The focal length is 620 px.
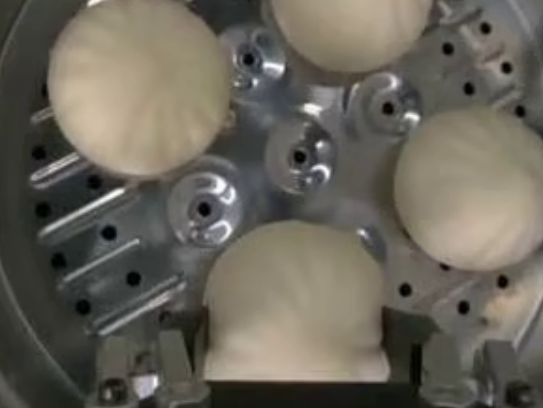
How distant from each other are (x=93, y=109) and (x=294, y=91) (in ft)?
0.327

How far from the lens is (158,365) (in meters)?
0.166

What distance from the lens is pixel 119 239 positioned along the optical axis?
10.64 inches

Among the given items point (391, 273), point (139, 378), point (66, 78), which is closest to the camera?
point (139, 378)

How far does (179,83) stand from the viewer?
0.235 meters

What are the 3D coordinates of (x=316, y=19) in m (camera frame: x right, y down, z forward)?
(0.019, -0.079, 0.261)

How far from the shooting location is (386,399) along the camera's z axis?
0.159m

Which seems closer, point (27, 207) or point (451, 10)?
point (27, 207)

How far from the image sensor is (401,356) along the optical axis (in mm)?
211

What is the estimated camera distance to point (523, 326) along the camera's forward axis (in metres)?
0.295

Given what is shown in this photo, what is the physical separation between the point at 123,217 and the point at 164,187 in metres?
0.022

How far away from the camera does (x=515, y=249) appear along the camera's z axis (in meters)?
0.263

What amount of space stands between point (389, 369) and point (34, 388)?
5.36 inches

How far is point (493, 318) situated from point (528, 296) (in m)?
0.020

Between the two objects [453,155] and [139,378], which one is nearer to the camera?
[139,378]

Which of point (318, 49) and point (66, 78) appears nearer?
point (66, 78)

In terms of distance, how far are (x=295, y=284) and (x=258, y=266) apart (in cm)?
1.6

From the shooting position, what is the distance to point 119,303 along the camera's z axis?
10.58 inches

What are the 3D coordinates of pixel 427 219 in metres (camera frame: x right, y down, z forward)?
(0.068, 0.006, 0.269)

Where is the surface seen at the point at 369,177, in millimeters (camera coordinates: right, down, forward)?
(46, -13, 293)

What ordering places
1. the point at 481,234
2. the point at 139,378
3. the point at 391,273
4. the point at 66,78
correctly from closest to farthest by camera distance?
the point at 139,378
the point at 66,78
the point at 481,234
the point at 391,273

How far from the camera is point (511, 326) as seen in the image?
0.296 m

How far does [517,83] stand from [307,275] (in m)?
0.163
